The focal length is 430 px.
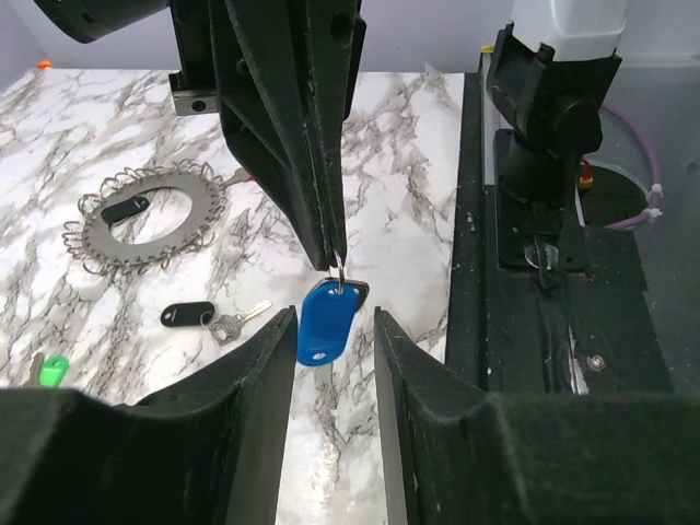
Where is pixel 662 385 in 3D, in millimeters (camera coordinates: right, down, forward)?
(210, 80, 287)

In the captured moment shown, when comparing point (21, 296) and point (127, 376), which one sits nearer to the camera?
point (127, 376)

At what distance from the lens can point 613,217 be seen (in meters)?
0.397

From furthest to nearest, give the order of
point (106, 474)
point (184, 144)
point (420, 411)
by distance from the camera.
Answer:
point (184, 144)
point (420, 411)
point (106, 474)

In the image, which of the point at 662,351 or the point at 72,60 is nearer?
the point at 662,351

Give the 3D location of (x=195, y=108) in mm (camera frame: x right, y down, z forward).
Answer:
(-69, -69, 186)

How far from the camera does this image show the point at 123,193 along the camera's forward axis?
1.550 feet

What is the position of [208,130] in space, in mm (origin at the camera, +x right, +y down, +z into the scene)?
(-184, -174, 543)

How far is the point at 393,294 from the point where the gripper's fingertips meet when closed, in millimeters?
211

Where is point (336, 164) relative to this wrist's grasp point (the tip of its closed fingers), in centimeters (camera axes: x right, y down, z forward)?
(0.0, -5.5, 0.2)

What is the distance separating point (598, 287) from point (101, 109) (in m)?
0.659

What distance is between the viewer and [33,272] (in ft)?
1.330

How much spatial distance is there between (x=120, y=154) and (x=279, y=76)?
47.3cm

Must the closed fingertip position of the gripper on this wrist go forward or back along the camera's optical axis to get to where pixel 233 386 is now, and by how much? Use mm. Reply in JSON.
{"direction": "back", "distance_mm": 67}

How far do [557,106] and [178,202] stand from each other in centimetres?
36.8

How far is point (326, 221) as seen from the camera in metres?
0.155

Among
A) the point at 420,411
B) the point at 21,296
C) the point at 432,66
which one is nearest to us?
the point at 420,411

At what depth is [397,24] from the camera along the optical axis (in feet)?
1.969

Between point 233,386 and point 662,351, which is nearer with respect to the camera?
point 233,386

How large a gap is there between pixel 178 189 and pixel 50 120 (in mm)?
289

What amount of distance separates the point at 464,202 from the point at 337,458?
0.877 feet

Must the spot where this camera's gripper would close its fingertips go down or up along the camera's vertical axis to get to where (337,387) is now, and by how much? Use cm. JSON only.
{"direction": "down", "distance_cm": 6.8}

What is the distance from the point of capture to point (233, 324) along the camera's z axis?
34.8 cm

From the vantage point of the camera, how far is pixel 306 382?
0.313 meters

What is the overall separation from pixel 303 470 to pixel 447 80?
1.683 ft

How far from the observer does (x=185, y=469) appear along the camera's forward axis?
5.4cm

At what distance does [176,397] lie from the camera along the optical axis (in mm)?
74
